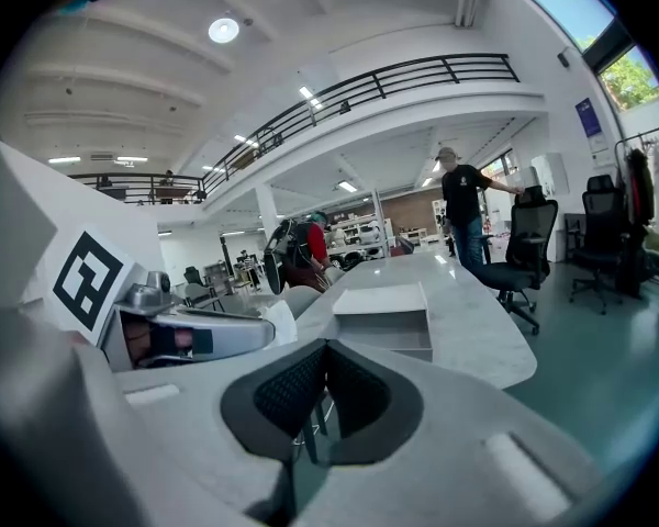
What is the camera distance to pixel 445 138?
2.457 meters

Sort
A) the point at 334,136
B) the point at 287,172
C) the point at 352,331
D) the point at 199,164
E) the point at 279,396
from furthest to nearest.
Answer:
the point at 199,164 > the point at 287,172 > the point at 334,136 > the point at 352,331 > the point at 279,396

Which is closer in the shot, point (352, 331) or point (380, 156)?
point (352, 331)

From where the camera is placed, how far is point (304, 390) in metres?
0.080

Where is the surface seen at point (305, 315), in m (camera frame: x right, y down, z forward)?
(-0.092, 0.202, 0.626)

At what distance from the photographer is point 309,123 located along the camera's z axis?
2.475 m

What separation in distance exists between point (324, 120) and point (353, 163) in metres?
1.192

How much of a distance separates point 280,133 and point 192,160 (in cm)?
263.4

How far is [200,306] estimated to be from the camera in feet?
7.201

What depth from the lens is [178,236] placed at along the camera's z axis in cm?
404.7

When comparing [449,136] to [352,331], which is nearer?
[352,331]

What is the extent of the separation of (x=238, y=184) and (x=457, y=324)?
414.0 cm

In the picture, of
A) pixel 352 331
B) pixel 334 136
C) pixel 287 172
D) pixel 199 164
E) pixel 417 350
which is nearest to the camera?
pixel 417 350

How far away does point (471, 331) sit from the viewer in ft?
0.982

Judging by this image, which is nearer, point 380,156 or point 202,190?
point 380,156

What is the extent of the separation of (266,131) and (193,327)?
4.123m

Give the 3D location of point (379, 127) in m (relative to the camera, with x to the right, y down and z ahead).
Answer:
(0.723, -1.978, 1.950)

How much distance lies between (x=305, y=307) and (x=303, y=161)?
264.7 cm

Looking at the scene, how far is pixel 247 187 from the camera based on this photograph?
313.1cm

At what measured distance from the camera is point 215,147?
308.8 centimetres

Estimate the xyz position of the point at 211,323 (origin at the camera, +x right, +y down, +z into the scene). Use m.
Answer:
(-0.094, 0.048, 0.113)

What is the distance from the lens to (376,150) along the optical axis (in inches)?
115.52

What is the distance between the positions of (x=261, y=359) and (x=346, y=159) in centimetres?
385.4
